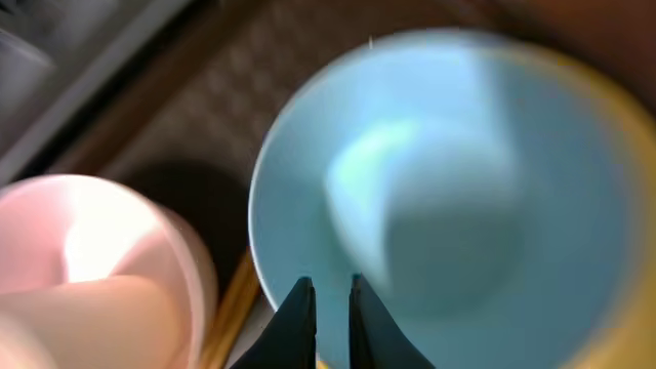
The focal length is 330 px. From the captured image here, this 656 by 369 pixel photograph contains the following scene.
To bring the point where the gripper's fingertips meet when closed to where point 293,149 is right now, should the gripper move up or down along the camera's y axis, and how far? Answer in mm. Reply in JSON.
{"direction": "up", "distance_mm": 50}

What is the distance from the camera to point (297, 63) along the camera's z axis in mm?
186

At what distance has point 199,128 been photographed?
18.8 centimetres

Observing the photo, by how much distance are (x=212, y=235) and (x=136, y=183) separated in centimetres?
5.4

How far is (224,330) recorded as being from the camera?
17.7cm

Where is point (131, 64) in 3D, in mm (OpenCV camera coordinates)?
(-100, -62, 171)

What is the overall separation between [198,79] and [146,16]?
40 millimetres

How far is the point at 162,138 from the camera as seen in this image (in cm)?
18.9

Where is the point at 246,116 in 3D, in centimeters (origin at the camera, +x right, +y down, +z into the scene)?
(-4.4, -3.7, 18.6)

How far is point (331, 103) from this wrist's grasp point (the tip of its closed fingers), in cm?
8.6

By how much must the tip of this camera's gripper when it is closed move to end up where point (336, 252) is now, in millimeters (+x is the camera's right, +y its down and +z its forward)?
(6, 0, 71)

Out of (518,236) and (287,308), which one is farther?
(518,236)

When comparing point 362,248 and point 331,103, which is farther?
point 362,248

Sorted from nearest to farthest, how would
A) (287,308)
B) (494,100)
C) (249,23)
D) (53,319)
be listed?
(287,308)
(53,319)
(494,100)
(249,23)

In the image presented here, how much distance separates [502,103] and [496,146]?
0.075 ft

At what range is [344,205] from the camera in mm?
170

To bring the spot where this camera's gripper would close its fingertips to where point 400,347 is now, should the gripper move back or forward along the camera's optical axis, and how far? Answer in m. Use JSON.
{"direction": "back", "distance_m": 0.038}

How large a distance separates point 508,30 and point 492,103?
59mm

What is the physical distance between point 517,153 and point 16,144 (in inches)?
9.30

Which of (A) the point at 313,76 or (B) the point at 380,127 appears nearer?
(B) the point at 380,127

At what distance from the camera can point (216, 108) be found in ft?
0.617

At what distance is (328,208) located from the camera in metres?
0.167

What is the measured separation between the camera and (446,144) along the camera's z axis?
0.546ft

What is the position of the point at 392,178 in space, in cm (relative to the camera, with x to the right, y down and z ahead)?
(3.4, -0.2, 17.0)

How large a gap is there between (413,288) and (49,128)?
19.6 cm

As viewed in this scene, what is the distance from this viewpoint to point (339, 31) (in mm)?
185

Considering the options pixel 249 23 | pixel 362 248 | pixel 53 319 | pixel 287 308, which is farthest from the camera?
pixel 249 23
